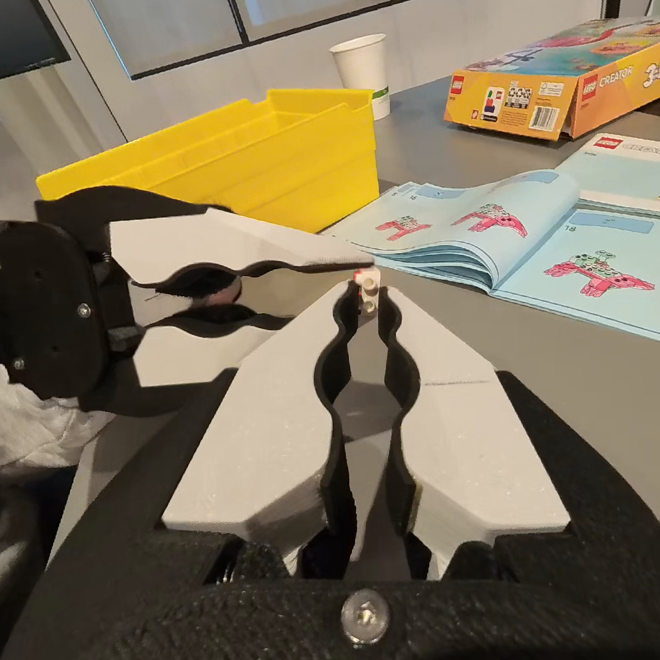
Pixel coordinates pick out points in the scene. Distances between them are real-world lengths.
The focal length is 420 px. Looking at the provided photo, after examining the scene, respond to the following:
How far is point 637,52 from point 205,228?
1.636 feet

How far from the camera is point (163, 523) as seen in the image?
68mm

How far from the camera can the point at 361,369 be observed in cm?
25.5

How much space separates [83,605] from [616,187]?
1.345 ft

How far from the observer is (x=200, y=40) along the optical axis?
2519mm

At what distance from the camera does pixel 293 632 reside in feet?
0.163

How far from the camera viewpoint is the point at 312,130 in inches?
14.02

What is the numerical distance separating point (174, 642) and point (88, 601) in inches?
0.65

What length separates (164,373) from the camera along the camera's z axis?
17.6 centimetres

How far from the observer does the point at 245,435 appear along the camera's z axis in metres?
0.081

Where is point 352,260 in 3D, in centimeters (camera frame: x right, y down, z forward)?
(0.9, -2.6, 15.3)

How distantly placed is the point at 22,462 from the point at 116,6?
294.1 cm

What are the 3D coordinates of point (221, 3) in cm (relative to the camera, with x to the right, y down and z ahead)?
(-59.5, -187.7, 244.7)

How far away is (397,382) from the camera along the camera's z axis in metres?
0.107

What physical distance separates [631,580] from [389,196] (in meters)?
0.422

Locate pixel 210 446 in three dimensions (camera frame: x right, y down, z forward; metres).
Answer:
(-0.021, 0.021, 0.080)

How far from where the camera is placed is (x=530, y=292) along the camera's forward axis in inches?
10.17
